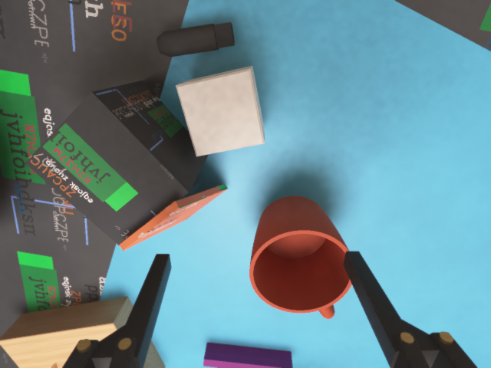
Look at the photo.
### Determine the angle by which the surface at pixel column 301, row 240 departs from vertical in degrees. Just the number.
90

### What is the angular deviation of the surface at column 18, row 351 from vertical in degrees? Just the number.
90

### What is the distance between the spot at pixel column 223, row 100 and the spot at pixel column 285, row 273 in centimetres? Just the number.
15

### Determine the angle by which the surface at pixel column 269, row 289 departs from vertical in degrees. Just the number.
3

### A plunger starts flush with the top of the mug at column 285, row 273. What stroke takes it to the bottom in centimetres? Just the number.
5

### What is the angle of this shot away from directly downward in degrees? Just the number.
24

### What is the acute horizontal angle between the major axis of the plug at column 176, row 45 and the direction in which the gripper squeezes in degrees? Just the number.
8

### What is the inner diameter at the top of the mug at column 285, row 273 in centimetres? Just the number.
7

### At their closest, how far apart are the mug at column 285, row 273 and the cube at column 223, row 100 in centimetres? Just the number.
6

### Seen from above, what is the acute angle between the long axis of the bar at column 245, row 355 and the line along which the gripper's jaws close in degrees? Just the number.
5

